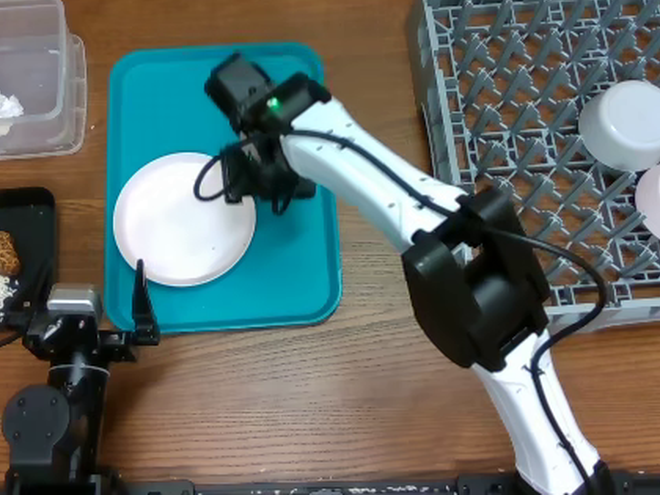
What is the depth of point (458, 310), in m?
0.534
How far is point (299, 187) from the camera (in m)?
0.835
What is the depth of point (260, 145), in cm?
66.6
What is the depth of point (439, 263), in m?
0.518
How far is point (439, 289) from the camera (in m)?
0.522
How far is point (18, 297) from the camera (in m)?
0.705
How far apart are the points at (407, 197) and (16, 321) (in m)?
0.393
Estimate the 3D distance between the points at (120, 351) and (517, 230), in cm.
39.5
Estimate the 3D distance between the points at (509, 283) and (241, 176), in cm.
36.5
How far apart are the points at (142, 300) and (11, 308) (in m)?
0.125
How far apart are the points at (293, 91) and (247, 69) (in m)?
0.085
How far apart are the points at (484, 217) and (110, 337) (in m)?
0.373
